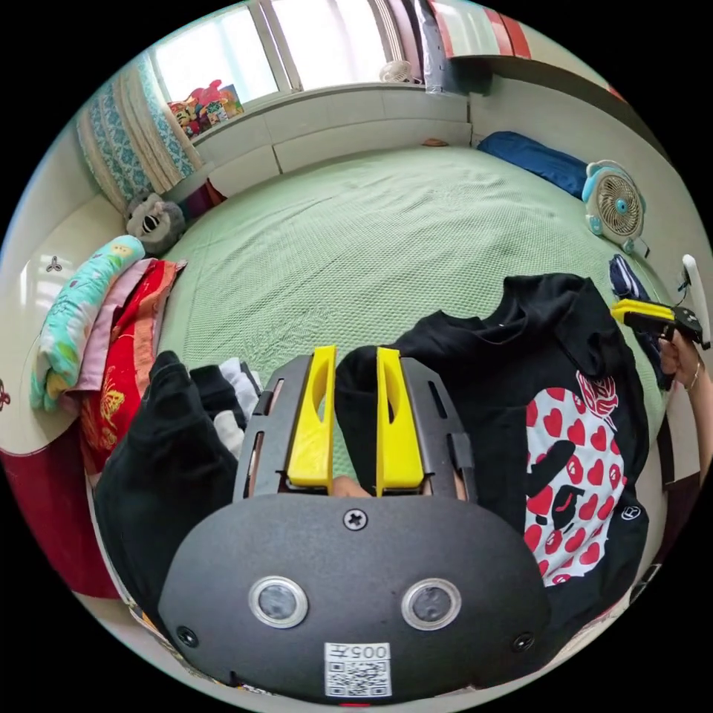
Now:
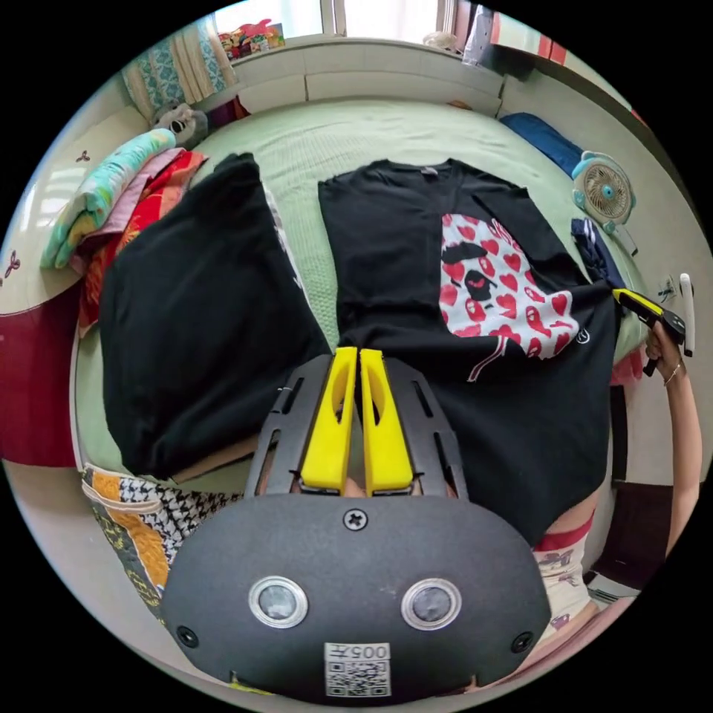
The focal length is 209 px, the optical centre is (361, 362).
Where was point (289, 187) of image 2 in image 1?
[271, 333]
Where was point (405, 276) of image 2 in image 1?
hidden
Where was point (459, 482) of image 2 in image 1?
on the gripper
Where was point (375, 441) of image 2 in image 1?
moved
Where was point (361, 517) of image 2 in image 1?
on the gripper
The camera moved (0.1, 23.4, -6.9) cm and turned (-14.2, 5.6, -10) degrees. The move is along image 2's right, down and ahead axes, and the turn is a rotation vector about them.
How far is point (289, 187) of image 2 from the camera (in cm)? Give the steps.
In image 1: (271, 333)
Lens distortion: too large to triangulate
Estimated depth ≈ 34.6 cm
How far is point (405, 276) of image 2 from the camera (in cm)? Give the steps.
In image 1: hidden, so can't triangulate
Estimated depth ≈ 29.8 cm
